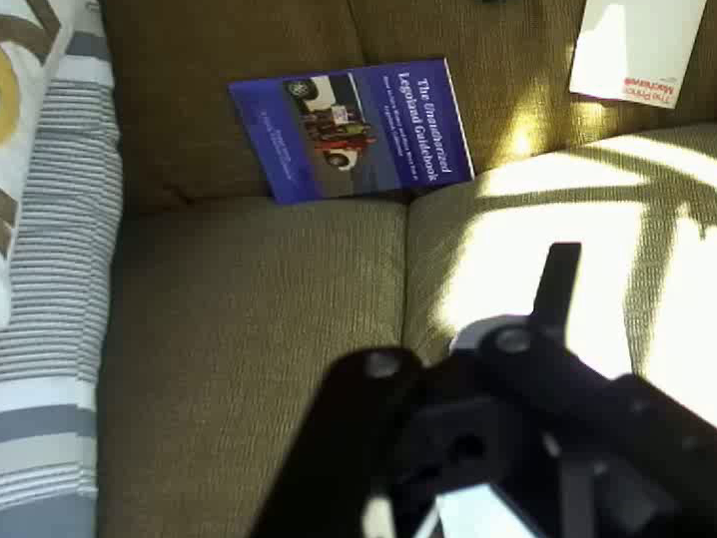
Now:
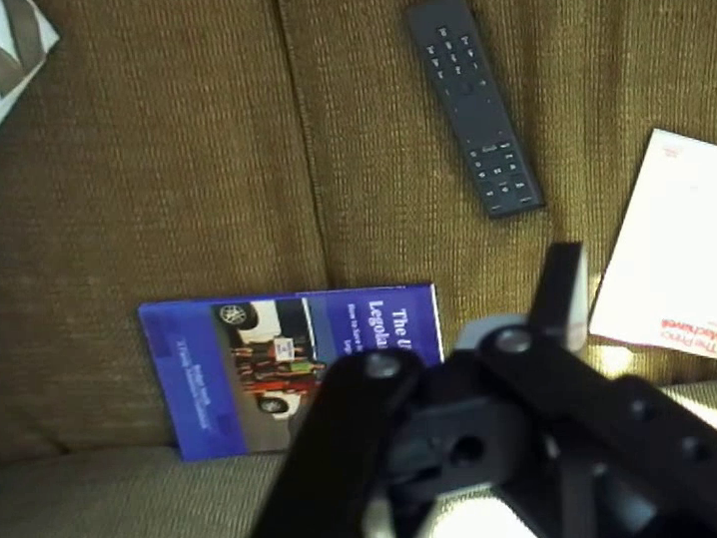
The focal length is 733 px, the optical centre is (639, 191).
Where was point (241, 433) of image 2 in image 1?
[316, 183]
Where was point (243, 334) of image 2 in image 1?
[308, 104]
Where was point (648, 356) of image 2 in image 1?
[617, 109]
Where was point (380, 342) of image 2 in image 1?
[411, 107]
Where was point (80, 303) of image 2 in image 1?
[185, 85]
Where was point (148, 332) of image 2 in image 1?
[239, 105]
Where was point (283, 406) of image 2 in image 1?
[344, 160]
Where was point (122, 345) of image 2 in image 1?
[220, 117]
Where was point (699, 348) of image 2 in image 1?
[656, 101]
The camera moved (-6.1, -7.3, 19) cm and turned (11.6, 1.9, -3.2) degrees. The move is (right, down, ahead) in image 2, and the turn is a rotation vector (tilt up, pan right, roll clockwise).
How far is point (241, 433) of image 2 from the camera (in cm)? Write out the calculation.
In image 1: (316, 183)
Lens distortion: small
With the camera's turn undone = (316, 183) rotated by (-11.6, -1.9, 3.2) degrees = (278, 315)
Shift in y = 315 - 433 = -118 px
Pixels from centre = 315 - 191 = 124 px
Depth = (focal length * move down - pixels from centre * move ahead) / shift = (733 * (-7.3) - 124 * 19) / (-118) = (-5350.9 - 2356) / (-118) = -7706.9 / (-118) = 65.3 cm
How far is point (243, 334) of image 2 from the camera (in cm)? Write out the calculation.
In image 1: (308, 104)
Lens distortion: small
With the camera's turn undone = (308, 104) rotated by (-11.6, -1.9, 3.2) degrees = (282, 233)
Shift in y = 233 - 334 = -101 px
Pixels from centre = 233 - 191 = 42 px
Depth = (focal length * move down - pixels from centre * move ahead) / shift = (733 * (-7.3) - 42 * 19) / (-101) = (-5350.9 - 798) / (-101) = -6148.9 / (-101) = 60.9 cm
